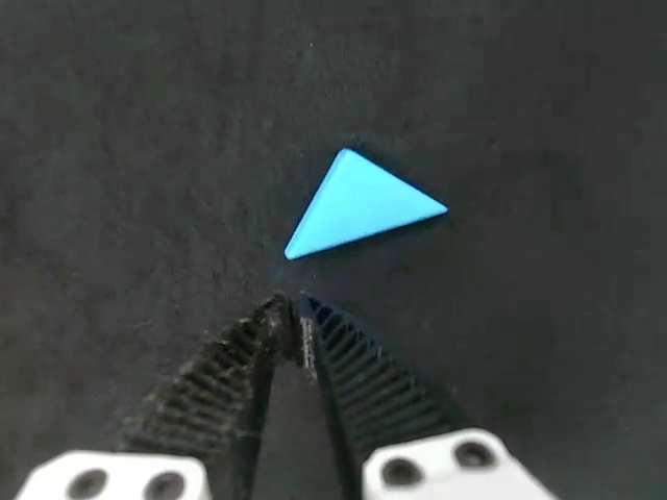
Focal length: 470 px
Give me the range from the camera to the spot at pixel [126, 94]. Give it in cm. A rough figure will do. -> 13
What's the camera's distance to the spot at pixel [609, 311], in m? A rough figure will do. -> 0.17
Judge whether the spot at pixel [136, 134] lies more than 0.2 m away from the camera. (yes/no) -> no
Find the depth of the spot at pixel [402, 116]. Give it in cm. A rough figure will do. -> 14
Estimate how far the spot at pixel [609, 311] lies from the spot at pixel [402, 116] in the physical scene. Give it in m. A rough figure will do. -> 0.10
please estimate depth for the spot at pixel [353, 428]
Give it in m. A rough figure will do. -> 0.08
